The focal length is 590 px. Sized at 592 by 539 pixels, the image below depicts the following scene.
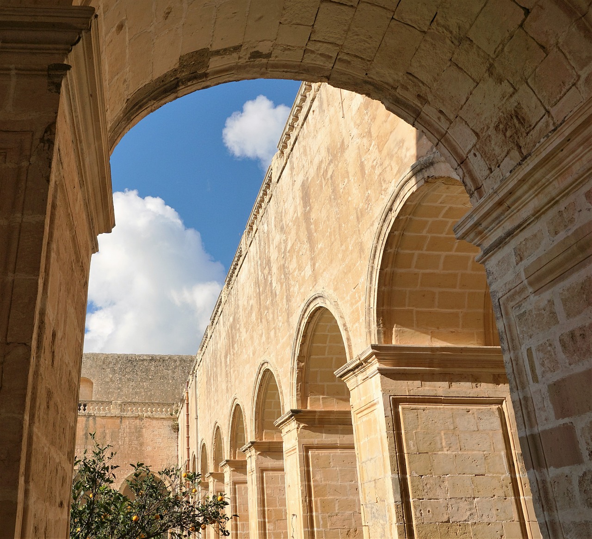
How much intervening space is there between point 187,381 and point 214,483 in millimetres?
8603

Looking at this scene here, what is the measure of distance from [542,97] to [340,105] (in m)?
4.23

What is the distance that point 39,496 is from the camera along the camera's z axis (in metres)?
1.97

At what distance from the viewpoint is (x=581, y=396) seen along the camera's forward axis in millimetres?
2945

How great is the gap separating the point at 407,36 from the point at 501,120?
2.79 ft

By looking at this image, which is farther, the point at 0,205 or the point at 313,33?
the point at 313,33

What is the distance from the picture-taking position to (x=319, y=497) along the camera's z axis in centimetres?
822

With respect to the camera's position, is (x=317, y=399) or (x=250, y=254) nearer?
(x=317, y=399)

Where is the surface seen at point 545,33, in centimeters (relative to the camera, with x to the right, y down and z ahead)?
(141, -133, 332)

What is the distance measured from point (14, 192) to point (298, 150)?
7.45 m

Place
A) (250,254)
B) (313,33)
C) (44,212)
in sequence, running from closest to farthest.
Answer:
(44,212), (313,33), (250,254)

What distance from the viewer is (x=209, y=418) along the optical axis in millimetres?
17594

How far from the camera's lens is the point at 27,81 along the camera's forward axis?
7.25 ft

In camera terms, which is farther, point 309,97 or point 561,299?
point 309,97

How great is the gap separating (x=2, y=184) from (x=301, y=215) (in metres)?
7.00

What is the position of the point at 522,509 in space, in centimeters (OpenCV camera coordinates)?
(210, 223, 546)

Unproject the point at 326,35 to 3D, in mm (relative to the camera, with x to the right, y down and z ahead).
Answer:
(210, -1594, 4016)

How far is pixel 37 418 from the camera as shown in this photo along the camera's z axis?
192 cm

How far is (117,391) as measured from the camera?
28.8 metres

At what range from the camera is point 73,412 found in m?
2.78

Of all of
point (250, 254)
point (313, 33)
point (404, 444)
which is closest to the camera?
point (313, 33)

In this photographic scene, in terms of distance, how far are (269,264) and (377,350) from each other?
5.37 m

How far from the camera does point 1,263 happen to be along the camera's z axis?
1952 mm
